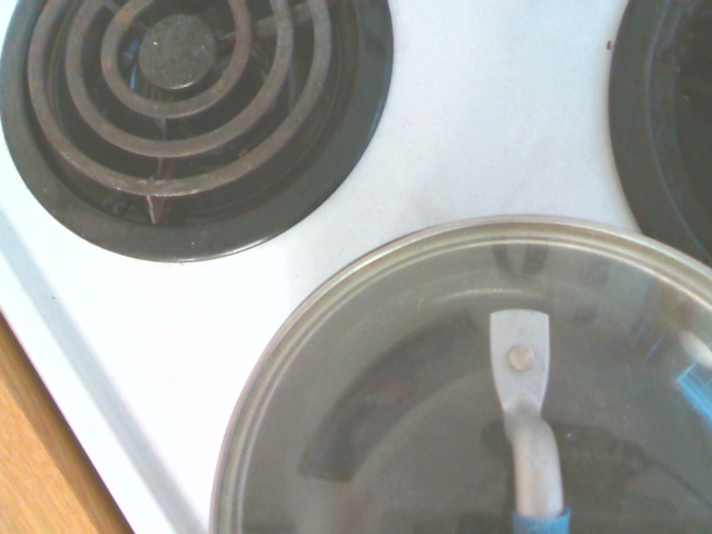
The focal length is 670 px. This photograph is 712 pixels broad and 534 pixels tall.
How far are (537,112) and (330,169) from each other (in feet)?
0.30

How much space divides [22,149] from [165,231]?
0.08 metres

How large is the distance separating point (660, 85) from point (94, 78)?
0.24 metres

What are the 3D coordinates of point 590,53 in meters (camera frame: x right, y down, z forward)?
(0.099, -0.088, 0.290)

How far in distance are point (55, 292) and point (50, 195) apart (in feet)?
0.14

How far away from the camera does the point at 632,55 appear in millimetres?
282

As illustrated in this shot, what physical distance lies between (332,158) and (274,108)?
34 mm

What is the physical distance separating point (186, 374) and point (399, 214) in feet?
0.37

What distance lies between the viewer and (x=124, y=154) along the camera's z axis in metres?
0.30

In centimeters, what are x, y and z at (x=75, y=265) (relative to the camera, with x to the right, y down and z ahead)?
(-12.4, 0.2, 30.0)

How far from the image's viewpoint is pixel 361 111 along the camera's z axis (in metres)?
0.29

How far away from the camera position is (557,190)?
0.28m

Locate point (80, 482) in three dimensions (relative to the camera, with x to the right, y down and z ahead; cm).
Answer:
(-11.3, 9.0, 27.8)

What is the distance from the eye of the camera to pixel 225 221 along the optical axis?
0.961 feet

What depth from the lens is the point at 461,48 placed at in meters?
0.30

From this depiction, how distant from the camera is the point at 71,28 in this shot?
12.28 inches

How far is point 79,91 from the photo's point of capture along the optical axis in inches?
12.02

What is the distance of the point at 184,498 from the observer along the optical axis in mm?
277
